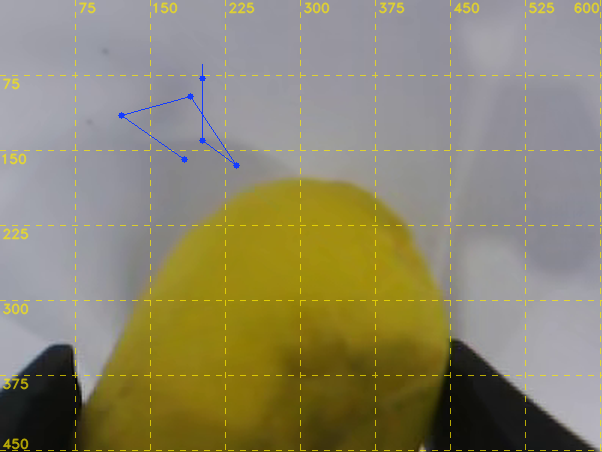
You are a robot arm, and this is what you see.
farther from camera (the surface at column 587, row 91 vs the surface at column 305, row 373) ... the surface at column 587, row 91
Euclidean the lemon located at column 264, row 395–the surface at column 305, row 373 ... 0.6cm
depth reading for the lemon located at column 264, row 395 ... 9.4cm
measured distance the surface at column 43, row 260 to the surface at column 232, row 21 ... 5.6cm
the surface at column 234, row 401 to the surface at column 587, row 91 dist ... 7.0cm
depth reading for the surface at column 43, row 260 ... 13.7cm
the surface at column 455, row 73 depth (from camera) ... 11.8cm
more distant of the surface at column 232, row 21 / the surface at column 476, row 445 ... the surface at column 232, row 21
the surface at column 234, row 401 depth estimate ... 9.4cm
